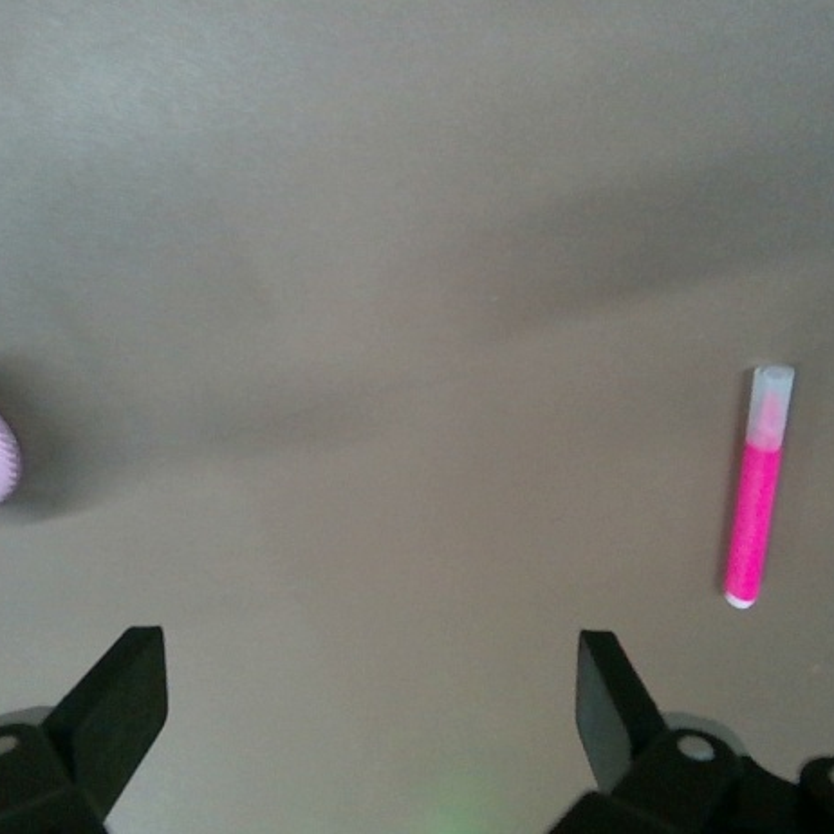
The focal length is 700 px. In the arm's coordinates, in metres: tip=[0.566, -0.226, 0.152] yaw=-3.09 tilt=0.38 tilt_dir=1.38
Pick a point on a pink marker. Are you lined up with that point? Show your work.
Pink marker: at (773, 381)
Spot straight below the gripper: (425, 379)
Gap right in the image ≈ 0.149 m
Gap up in the image ≈ 0.003 m
Image right, in the arm's axes = (cos(yaw), sin(yaw)) = (cos(-3.09), sin(-3.09)) = (-0.999, -0.052)
Image up, in the arm's axes = (-sin(yaw), cos(yaw)) = (0.052, -0.999)
Move = gap right · image right + gap up · image up = 0.149 · (-0.999, -0.052) + 0.003 · (0.052, -0.999) = (-0.149, -0.011) m
New position = tip + move = (0.566, -0.226) + (-0.149, -0.011) = (0.417, -0.237) m
Length of the move = √((-0.149)² + (-0.011)²) = 0.149 m
Lined up (within 0.02 m)? 0.149 ≥ 0.02, so no
